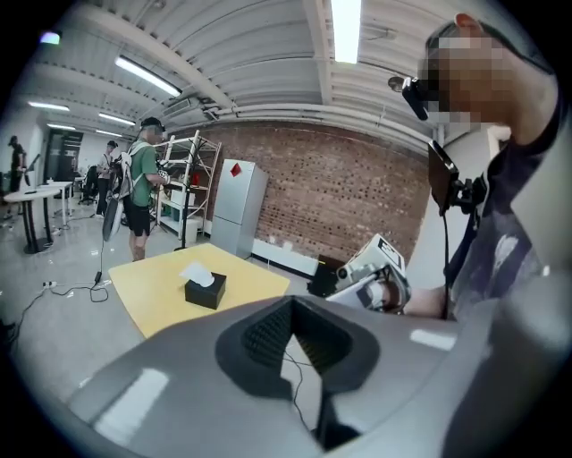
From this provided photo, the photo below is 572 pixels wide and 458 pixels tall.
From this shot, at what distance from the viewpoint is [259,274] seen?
0.69 meters

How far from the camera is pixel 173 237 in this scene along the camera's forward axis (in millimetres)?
2133

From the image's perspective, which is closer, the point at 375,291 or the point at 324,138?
the point at 375,291

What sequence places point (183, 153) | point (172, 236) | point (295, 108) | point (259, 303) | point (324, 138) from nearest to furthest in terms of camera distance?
point (259, 303) < point (295, 108) < point (324, 138) < point (172, 236) < point (183, 153)

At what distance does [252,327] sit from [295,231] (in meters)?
2.11

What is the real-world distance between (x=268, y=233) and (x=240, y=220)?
2.174ft

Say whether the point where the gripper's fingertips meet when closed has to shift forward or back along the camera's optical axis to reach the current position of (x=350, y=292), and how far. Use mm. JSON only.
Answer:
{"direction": "forward", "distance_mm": 27}

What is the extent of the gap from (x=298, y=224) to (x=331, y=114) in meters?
1.74

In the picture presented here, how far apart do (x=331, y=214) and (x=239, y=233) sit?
4.463 feet

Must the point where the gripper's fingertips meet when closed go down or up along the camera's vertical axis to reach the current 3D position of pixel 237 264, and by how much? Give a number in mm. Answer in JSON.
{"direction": "down", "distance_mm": 148}

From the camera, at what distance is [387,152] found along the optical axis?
5.371 feet

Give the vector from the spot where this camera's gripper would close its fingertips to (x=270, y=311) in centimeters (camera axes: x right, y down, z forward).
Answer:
(-2.1, 0.3, -2.7)

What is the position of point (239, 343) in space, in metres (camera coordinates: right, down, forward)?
(-0.029, 0.066, 0.060)

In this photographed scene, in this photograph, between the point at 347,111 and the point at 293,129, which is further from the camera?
the point at 293,129

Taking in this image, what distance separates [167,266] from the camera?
0.48 meters

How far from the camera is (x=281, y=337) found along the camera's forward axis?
3.30 inches

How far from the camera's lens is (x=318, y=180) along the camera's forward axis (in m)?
1.98

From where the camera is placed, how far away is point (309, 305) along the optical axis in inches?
3.38

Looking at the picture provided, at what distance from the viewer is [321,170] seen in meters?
1.96

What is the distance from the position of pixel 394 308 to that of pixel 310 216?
1972 millimetres

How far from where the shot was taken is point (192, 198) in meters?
2.28

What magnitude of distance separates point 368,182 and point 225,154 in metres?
2.67

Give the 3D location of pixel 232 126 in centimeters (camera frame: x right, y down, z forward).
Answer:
(-117.1, -212.0, 228.8)

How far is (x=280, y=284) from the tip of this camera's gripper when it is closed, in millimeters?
597

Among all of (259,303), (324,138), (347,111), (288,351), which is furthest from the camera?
(324,138)

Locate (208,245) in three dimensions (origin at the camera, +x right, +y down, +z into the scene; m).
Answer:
(-0.530, 0.111, 0.808)

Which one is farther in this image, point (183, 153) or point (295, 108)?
point (183, 153)
